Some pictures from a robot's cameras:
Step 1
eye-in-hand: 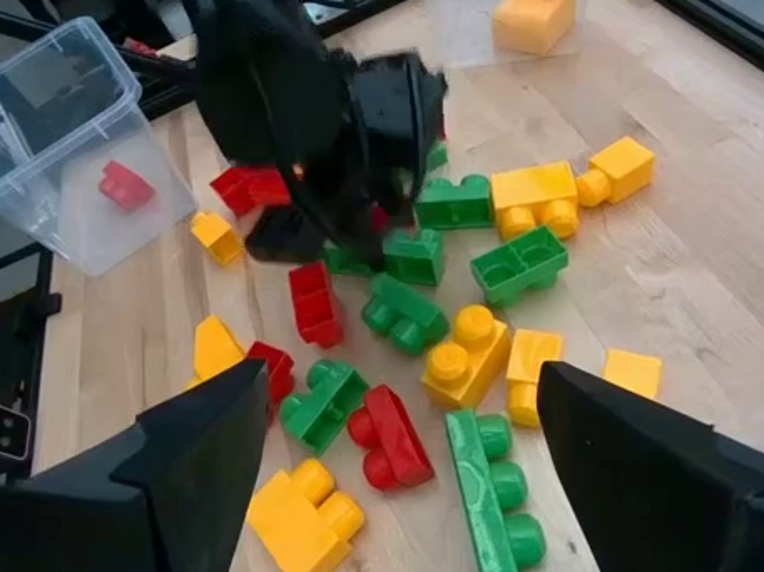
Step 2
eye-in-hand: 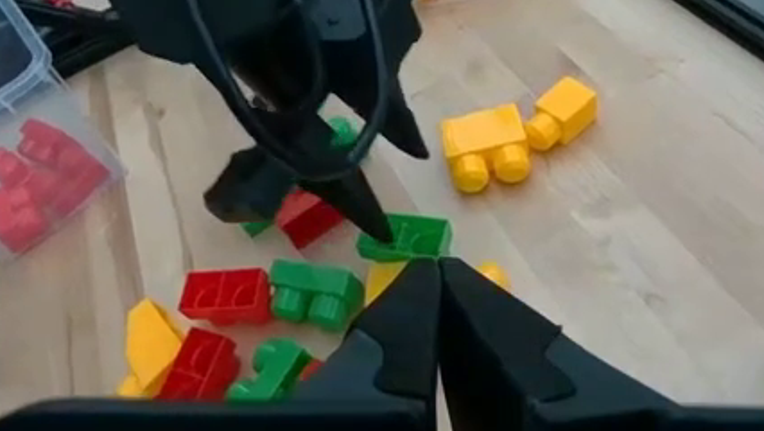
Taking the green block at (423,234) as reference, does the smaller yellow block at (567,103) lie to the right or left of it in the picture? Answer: Right.
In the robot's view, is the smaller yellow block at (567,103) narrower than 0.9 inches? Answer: No.
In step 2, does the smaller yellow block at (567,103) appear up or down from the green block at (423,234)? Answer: Up.
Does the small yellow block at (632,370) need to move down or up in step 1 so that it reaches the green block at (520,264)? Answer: Up.
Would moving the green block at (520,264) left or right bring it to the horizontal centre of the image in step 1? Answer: Left.
